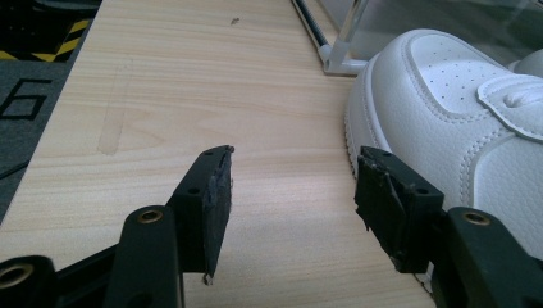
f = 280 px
What distance is the point at 263,203 from the camera at? (Unit: inches) Answer: approx. 5.5 inches
the point at 396,86 further from lens than the point at 302,32 Answer: no
nearer the camera? the point at 432,49 or the point at 220,229 Answer: the point at 220,229
